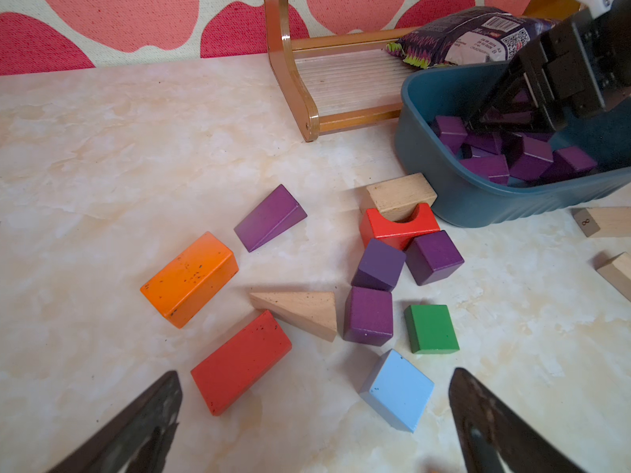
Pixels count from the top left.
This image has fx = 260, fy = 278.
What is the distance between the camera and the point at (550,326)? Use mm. 216mm.
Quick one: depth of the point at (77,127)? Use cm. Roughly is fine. 29cm.
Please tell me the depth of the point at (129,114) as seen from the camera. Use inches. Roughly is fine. 12in.
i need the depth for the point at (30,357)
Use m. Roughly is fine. 0.18m.
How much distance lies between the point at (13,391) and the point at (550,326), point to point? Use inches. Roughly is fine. 15in.
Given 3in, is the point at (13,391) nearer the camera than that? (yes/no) No.
